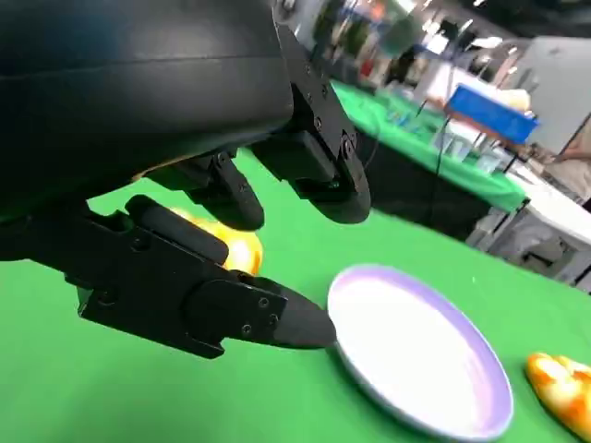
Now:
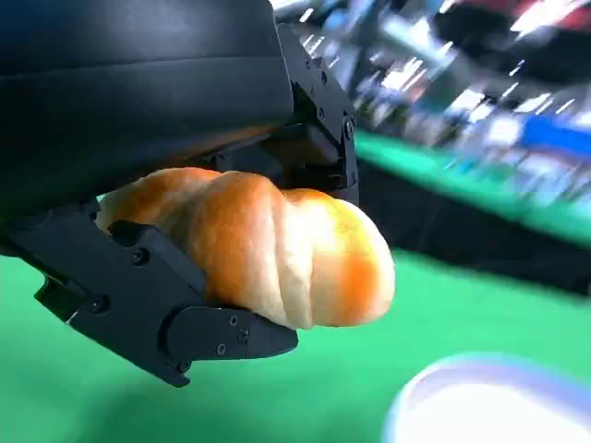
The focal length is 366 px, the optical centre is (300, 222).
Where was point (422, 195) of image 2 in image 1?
[367, 140]
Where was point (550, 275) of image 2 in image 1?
[451, 214]
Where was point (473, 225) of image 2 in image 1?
[402, 170]
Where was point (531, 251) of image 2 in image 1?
[441, 195]
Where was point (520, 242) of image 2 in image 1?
[435, 187]
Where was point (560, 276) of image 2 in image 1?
[458, 215]
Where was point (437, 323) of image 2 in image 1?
[361, 246]
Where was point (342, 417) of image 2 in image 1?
[305, 293]
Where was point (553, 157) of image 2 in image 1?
[474, 121]
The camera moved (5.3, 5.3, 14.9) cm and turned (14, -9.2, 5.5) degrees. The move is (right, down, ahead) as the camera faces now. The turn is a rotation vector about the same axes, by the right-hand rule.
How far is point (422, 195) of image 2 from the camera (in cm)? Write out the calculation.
Same point in image 1: (367, 140)
Lens distortion: small
Corrected for the turn = (367, 140) rotated by (-14, 9.2, -5.5) degrees = (423, 220)
Disparity in y = 220 - 195 = 25 px
Pixels from centre = 220 - 222 = -2 px
Depth = (focal length × move down - pixels from centre × move ahead) / disparity = (366 × 5.3 - (-2) × 14.9) / 25 = (1939.8 - (-29.8)) / 25 = 1969.6 / 25 = 78.8 cm
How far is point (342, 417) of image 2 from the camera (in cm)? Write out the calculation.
Same point in image 1: (305, 293)
Lens distortion: small
Corrected for the turn = (305, 293) rotated by (-14, 9.2, -5.5) degrees = (380, 391)
Disparity in x = 380 - 342 = 38 px
Pixels from centre = 380 - 300 = 80 px
Depth = (focal length × move right - pixels from centre × move ahead) / disparity = (366 × 5.3 - 80 × 14.9) / 38 = (1939.8 - 1192) / 38 = 747.8 / 38 = 19.7 cm
